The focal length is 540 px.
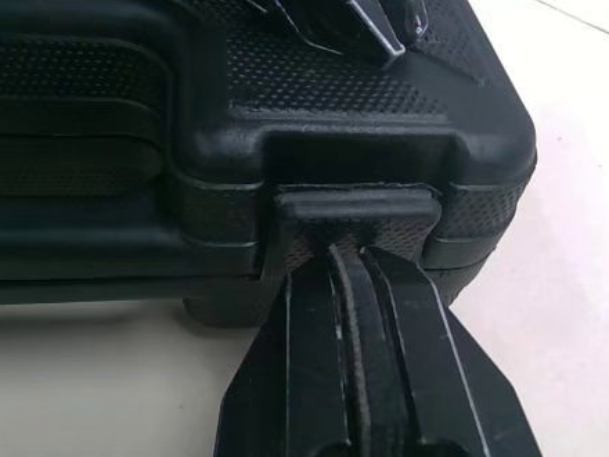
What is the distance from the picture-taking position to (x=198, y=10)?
94 millimetres

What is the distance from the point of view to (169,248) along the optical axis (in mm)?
88

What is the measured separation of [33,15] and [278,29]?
41 mm

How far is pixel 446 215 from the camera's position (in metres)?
0.092

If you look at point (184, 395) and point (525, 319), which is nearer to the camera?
point (184, 395)

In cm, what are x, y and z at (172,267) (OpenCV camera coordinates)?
(-2.2, 0.7, 9.0)

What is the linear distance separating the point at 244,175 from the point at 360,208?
0.019m

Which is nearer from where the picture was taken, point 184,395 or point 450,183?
point 450,183

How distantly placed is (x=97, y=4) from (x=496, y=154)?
7.2 cm

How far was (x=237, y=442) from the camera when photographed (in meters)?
0.058

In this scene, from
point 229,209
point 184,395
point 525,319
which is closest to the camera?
point 229,209

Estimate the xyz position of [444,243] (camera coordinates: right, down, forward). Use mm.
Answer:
(25, 3, 96)

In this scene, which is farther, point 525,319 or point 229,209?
point 525,319

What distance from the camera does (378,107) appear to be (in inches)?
3.35

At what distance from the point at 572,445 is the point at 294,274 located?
3.03 inches

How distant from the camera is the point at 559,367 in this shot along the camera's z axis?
12.5 cm

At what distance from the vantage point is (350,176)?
8.6 cm

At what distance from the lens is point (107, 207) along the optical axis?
0.087m

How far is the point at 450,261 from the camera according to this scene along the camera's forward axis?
0.330 ft

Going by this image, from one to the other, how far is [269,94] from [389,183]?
0.024 m

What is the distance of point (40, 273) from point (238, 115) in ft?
0.135

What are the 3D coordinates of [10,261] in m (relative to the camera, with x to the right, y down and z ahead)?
(-0.046, 0.005, 0.085)

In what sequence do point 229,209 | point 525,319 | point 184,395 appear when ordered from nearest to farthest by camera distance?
point 229,209
point 184,395
point 525,319
